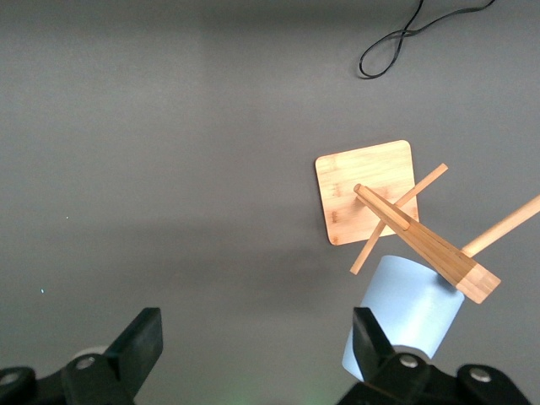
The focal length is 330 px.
> Based on this photo, what's the distance between the point at (523, 180) and the point at (422, 347)? (in centimeters)
46.1
> Report the depth value at the cup seen at (409, 311). (in centimeters)
27.0
> Distance of the cup seen at (409, 311) relative to the point at (423, 378)? (in centimeters)
19.1
> Compared with the point at (423, 378), is the point at (198, 391) closer to the camera?
Nope
